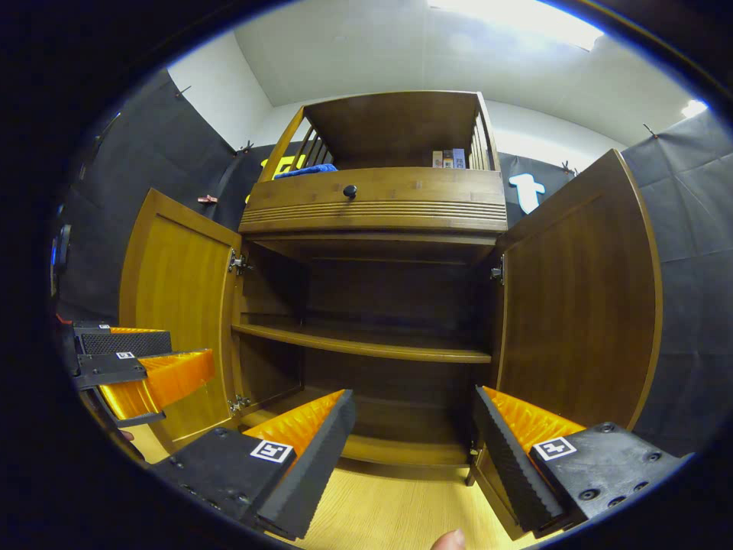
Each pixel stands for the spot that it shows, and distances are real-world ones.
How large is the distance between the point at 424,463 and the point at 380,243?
1.780ft

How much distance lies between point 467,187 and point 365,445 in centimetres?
67.3

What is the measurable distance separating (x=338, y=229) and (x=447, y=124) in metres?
0.591

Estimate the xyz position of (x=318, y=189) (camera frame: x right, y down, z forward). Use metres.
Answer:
(-0.105, -0.200, 0.475)

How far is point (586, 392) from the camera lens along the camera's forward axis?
0.114 metres

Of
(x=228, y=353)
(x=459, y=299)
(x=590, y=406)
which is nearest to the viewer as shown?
(x=590, y=406)

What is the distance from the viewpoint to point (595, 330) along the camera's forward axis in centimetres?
12.3

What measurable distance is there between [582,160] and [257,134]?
2079 millimetres

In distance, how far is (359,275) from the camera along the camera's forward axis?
2.697ft

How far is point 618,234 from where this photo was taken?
103 millimetres

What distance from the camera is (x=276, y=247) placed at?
59.9 cm

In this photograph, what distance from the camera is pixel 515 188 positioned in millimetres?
943

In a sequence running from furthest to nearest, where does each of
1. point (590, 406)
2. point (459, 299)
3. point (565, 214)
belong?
1. point (459, 299)
2. point (565, 214)
3. point (590, 406)

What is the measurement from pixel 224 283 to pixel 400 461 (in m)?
0.571

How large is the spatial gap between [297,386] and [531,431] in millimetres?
861

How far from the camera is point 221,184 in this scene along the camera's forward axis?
1.064 m

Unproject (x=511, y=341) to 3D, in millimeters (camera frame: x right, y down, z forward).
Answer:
(204, 109, 294)

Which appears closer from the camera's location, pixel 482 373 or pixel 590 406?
pixel 590 406

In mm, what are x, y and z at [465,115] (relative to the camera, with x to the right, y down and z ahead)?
(280, -581, 573)

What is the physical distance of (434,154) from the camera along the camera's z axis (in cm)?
69.8

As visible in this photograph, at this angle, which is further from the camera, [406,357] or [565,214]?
[406,357]

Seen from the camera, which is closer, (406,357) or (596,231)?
(596,231)

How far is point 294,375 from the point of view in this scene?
763mm
